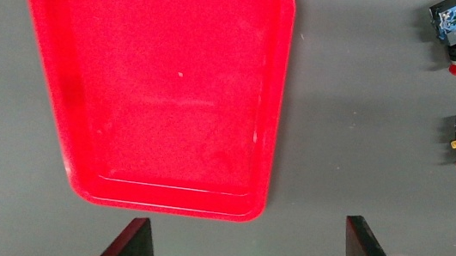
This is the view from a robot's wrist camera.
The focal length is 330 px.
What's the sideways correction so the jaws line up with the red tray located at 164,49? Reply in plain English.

The sideways correction needed to align the end effector with the red tray located at 164,49 is 4.4 inches to the left.

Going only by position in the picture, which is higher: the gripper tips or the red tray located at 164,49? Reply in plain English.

In the picture, the red tray located at 164,49 appears higher than the gripper tips.

